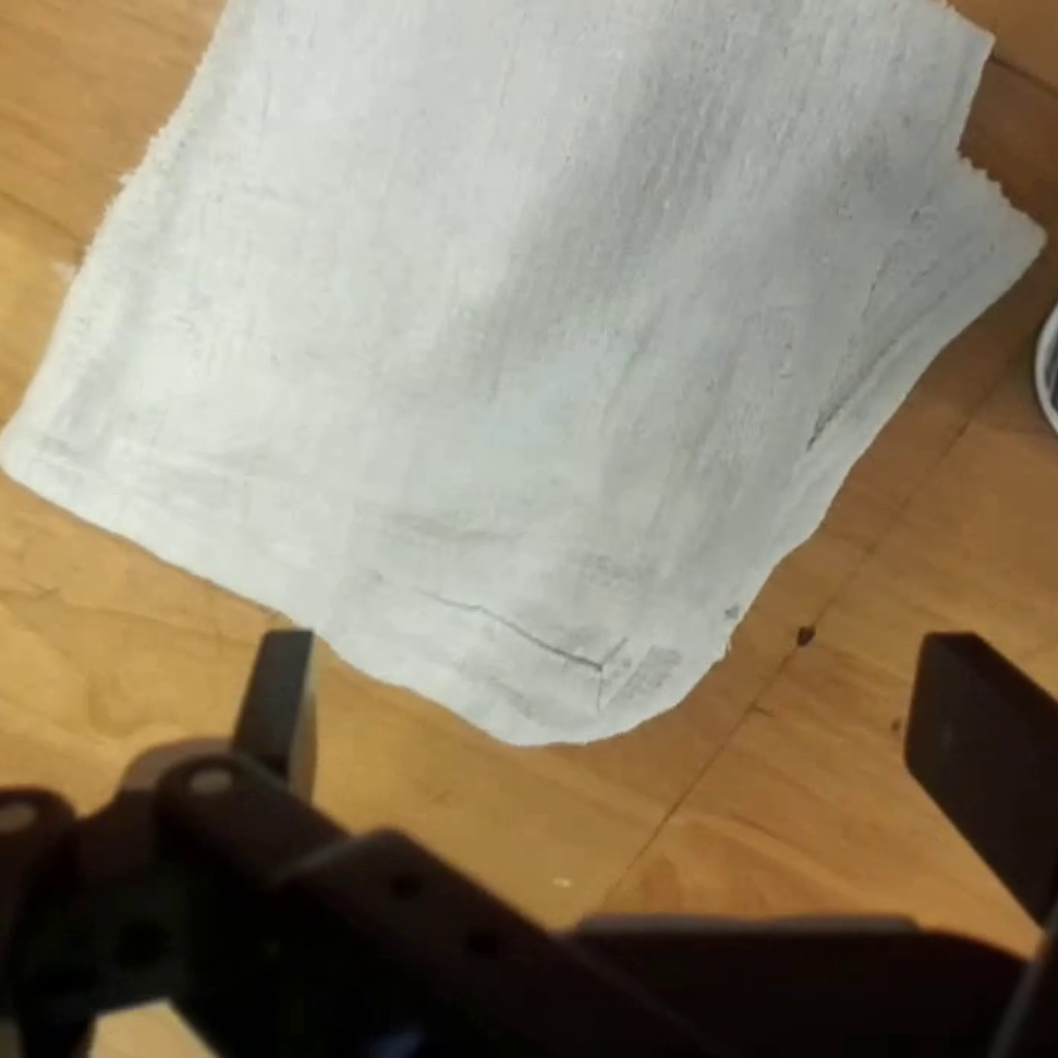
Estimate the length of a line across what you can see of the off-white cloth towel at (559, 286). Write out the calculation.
Actual size ≈ 20.5 cm
Edge pixels: (190, 85), (861, 450)
Apparent size = sqrt((861 - 190)^2 + (450 - 85)^2) = 764 px
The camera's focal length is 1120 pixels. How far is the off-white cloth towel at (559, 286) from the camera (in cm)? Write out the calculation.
Depth = focal length * actual size / apparent size = 1120 * 20.5 / 764 = 30.1 cm
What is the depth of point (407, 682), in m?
0.359
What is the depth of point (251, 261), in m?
0.308
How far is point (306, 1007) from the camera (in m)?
0.096
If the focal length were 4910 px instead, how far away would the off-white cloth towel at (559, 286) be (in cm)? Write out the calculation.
Depth = focal length * actual size / apparent size = 4910 * 20.5 / 764 = 131.7 cm
